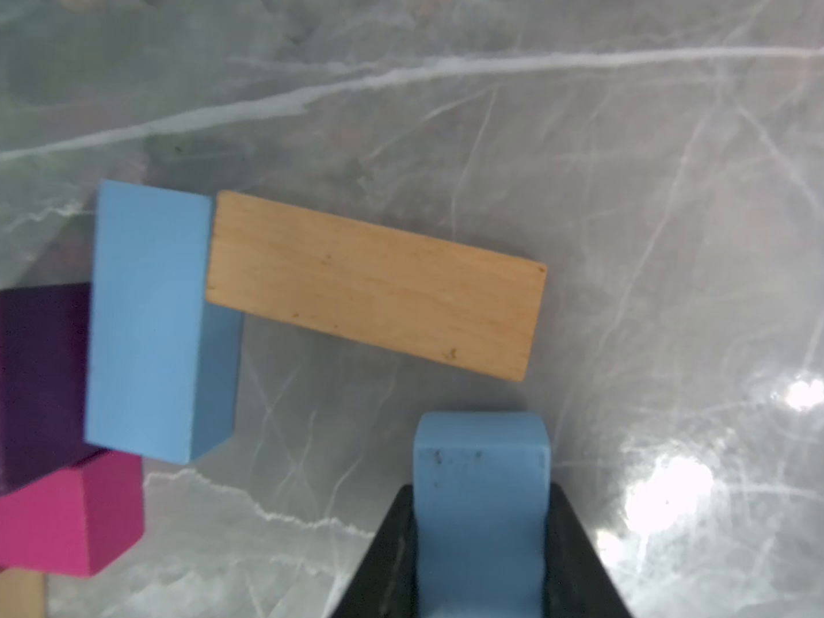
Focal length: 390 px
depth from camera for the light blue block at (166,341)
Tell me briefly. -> Maybe 3.6 in.
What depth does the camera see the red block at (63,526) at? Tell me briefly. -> The depth is 3.8 in.
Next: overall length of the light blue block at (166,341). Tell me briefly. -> close to 2.4 in
